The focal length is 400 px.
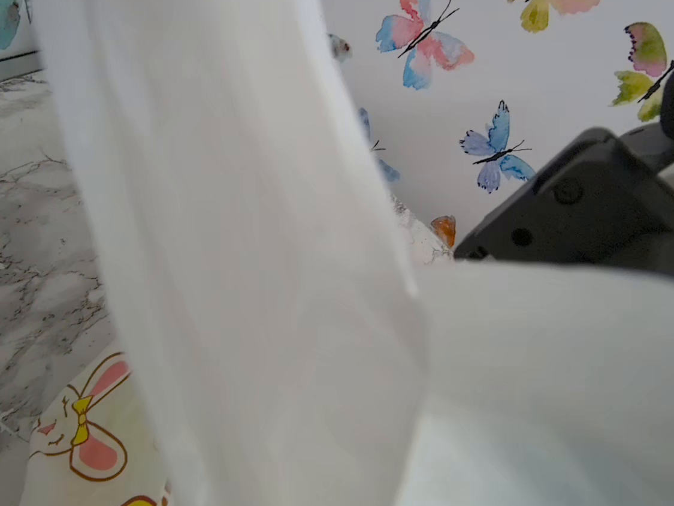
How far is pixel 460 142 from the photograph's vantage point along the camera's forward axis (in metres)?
0.73

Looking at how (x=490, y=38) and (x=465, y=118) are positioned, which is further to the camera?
(x=465, y=118)

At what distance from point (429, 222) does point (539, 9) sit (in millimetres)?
355

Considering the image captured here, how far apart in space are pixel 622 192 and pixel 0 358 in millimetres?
360

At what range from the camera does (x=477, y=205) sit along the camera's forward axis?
2.536 feet

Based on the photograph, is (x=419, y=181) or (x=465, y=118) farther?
(x=419, y=181)

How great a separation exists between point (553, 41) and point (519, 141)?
0.450 feet

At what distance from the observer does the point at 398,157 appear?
0.78 m

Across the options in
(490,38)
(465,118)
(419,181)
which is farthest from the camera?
(419,181)

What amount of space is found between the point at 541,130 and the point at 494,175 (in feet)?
0.31

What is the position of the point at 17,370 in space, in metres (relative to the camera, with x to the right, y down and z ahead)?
(-0.231, 0.079, 0.268)

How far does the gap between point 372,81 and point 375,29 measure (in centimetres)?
7.5

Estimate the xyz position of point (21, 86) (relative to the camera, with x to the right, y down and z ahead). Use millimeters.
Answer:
(-319, -158, 388)

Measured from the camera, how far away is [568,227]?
4.88 inches

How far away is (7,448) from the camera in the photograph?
0.798 ft

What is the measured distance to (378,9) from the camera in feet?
2.18

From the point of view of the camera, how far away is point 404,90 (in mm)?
713

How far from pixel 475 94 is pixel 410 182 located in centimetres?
18.0

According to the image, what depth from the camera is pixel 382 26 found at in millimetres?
675

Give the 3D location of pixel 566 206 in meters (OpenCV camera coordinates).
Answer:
(0.065, -0.012, 0.122)

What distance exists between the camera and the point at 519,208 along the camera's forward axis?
0.422 ft

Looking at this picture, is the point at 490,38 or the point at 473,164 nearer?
the point at 490,38

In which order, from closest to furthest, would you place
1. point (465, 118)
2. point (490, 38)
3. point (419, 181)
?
point (490, 38) < point (465, 118) < point (419, 181)
